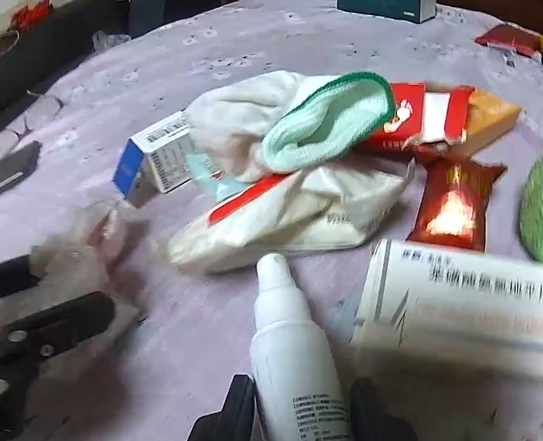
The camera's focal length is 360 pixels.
Please tell me the depth of point [237, 222] as seen from the camera. ~0.155 meters
Compute the norm of the vector from point [21, 341] to point [237, 222]. ~0.101 meters
Give me the range from the camera to point [21, 341]. ~0.102 meters
Work out whether point [323, 172] or point [519, 98] is the more distant one. Point [519, 98]
How far away does point [188, 179] sit from the point where this was shot? ~0.236 meters
